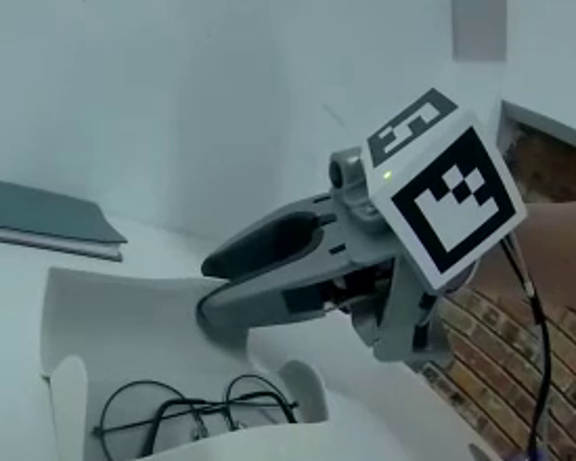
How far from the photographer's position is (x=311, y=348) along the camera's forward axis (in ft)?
1.121

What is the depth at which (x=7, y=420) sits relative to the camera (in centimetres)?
8.1

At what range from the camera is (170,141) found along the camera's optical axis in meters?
0.455

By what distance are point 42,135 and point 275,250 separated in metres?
0.322

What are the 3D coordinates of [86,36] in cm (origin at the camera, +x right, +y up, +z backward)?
(-21.6, 25.6, -32.7)

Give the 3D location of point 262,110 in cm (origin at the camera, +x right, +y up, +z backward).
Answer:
(-3.4, 20.3, -55.5)

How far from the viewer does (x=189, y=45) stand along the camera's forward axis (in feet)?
1.402

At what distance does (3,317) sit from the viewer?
0.130m

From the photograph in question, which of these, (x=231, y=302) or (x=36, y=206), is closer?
(x=231, y=302)

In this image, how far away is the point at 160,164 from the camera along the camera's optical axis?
0.453m

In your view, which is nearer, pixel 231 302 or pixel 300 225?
pixel 231 302

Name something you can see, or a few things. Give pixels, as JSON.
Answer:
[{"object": "case", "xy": [137, 334]}]

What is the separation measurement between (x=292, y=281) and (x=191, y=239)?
36.1 cm

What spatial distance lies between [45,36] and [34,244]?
0.870ft

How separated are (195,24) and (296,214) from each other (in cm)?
34.8

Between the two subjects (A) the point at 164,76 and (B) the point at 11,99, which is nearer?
(B) the point at 11,99

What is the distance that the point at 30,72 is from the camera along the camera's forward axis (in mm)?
290

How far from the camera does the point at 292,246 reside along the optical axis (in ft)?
0.858
